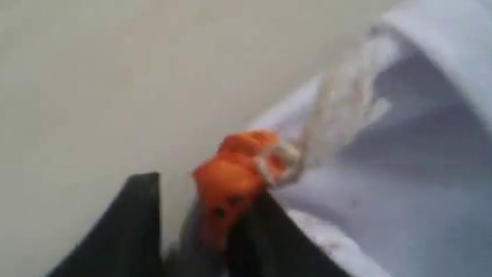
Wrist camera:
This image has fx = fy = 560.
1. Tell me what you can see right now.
A blurry close-up shows a small orange object with a pale, string-like strand beside it, resting on whitish fabric-like material, with dark gripper-like shapes at the bottom and a plain beige surface behind.
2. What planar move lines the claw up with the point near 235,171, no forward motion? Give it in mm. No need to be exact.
right: 7 millimetres, then up: 18 millimetres
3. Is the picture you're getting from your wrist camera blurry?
Yes, the picture is quite blurry.
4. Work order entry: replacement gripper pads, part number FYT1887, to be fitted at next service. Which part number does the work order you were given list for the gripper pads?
FYT1887
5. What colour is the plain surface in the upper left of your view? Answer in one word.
Beige
